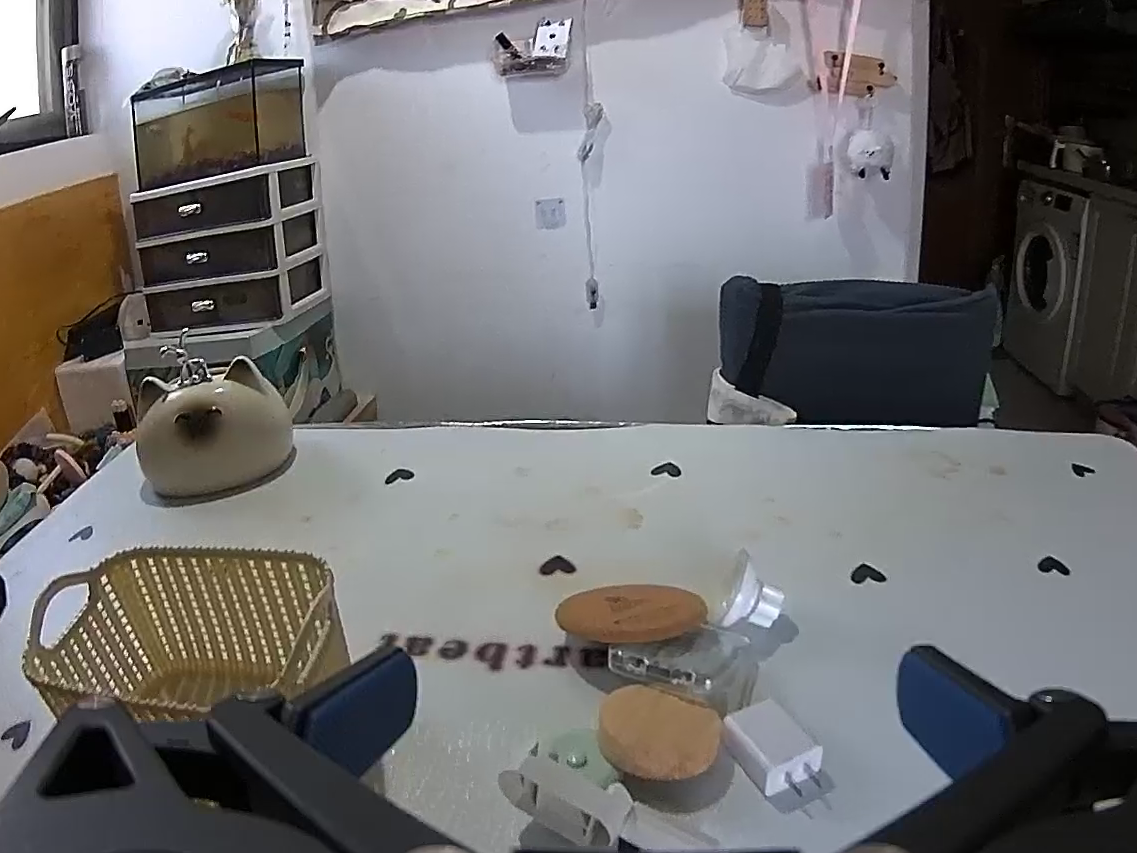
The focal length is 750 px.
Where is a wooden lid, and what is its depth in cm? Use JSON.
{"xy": [633, 612], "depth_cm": 46.8}
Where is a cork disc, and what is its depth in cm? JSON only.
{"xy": [660, 732], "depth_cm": 38.9}
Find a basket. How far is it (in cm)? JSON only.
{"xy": [188, 632], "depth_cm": 42.7}
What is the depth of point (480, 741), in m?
0.41
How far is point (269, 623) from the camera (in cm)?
42.6
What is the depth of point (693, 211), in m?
1.30
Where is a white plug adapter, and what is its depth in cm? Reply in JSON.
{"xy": [780, 752], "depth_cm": 36.8}
